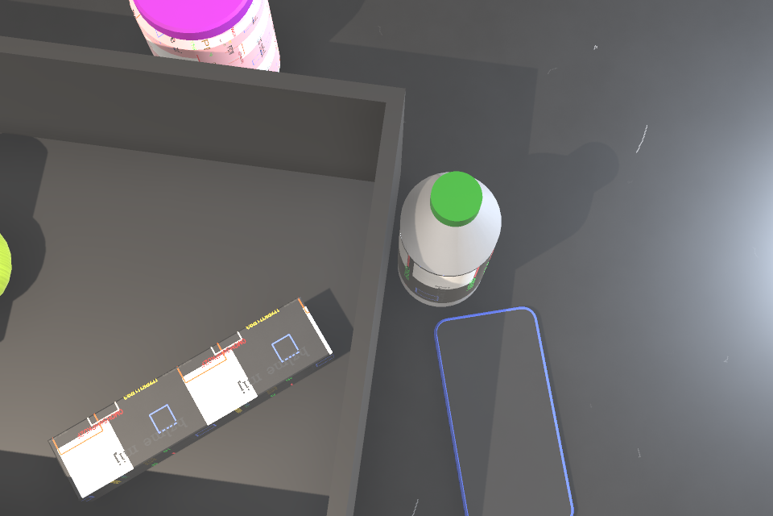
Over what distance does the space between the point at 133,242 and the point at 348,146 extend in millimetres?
183

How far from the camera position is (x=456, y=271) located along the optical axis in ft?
2.311

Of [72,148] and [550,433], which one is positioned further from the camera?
[72,148]

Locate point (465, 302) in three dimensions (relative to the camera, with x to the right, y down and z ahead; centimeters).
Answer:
(5.8, 3.2, 82.2)

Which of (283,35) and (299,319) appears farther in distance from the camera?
(283,35)

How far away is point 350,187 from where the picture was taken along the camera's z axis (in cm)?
83.8

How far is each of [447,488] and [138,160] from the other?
12.99 inches

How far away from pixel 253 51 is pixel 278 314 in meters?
0.180

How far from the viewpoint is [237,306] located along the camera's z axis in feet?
2.681

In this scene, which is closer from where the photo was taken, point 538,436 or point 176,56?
point 176,56

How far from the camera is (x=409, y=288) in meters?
0.806

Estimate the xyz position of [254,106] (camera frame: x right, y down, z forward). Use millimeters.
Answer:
(-84, -95, 715)

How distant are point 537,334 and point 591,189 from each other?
11.9 centimetres

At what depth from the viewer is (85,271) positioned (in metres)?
0.823

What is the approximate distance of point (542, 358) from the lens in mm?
805

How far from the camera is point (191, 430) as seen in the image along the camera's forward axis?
75.9 cm

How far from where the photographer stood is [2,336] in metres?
0.812

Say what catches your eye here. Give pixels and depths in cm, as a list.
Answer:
- box (191, 401): 76.3 cm
